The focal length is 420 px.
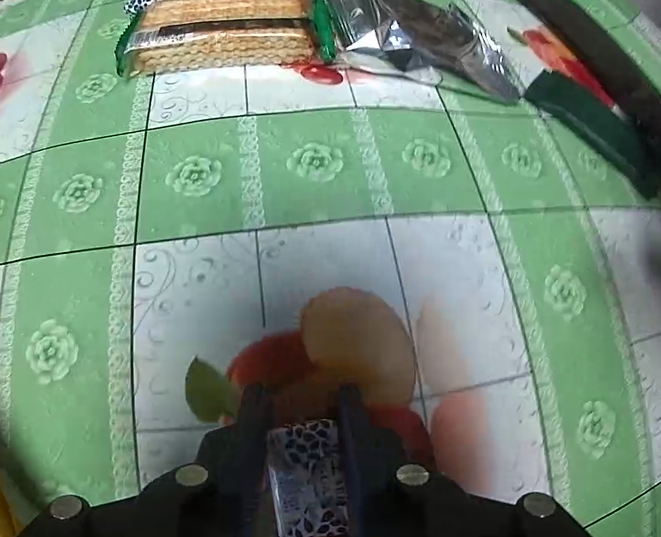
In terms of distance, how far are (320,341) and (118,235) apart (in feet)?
0.284

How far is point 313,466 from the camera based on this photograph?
0.113 m

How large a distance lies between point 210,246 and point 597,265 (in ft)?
0.556

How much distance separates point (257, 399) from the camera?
0.109 meters

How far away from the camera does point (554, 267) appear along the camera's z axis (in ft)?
0.529

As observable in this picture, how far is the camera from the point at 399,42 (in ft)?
0.588

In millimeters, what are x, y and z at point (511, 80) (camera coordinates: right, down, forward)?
(102, -105, 200)

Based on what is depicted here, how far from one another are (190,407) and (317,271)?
64mm

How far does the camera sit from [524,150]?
7.38 inches

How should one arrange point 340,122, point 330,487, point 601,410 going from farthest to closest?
point 340,122 → point 601,410 → point 330,487

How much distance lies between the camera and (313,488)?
111 millimetres

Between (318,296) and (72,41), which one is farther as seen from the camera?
(72,41)

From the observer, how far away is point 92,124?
16.6 cm

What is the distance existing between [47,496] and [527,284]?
19.8 cm

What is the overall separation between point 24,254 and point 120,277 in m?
0.049

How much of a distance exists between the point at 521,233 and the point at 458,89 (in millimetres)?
88

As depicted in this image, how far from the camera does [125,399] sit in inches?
4.75

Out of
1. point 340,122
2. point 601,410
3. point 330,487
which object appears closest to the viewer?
point 330,487

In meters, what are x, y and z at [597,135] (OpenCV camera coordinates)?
(0.152, -0.076, 0.192)

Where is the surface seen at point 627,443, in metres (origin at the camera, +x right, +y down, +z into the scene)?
(0.129, 0.072, 0.133)

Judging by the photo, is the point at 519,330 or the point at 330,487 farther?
the point at 519,330

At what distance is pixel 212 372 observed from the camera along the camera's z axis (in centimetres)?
12.8

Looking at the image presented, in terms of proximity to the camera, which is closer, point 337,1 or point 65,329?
point 65,329
